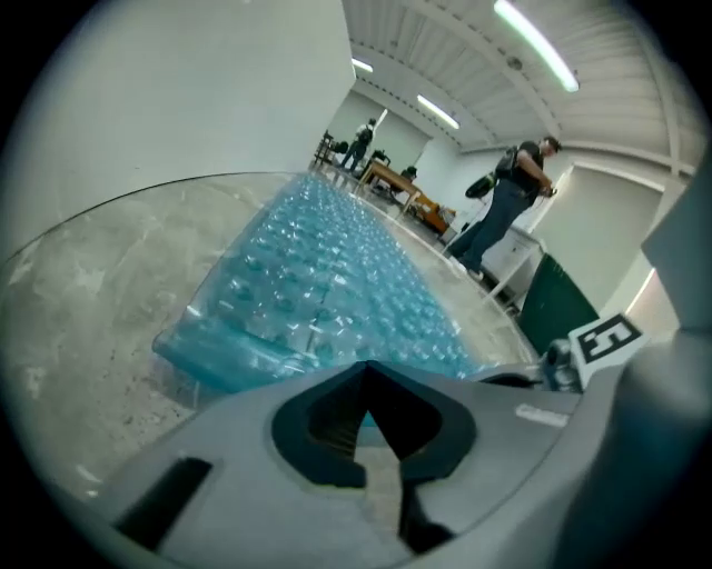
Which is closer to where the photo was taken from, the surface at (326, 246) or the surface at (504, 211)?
the surface at (326, 246)
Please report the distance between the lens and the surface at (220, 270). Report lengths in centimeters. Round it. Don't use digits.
fifteen centimetres
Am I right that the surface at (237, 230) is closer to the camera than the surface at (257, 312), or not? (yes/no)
no
